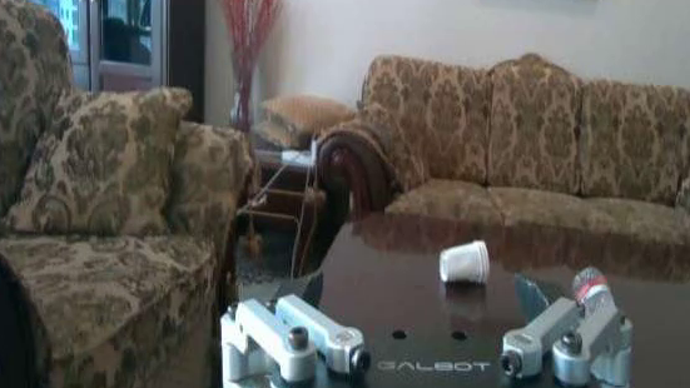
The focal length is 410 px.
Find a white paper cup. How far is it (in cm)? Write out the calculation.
Location: (466, 262)
Edges: (438, 263), (489, 263)
Size in pixels = 489 − 438 = 51 px
Real size ≈ 11.8 cm
Depth = focal length × real size / size in pixels = 410 × 11.8 / 51 = 94.9 cm
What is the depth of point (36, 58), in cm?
132.8
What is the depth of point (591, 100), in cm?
243.1
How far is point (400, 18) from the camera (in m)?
2.728
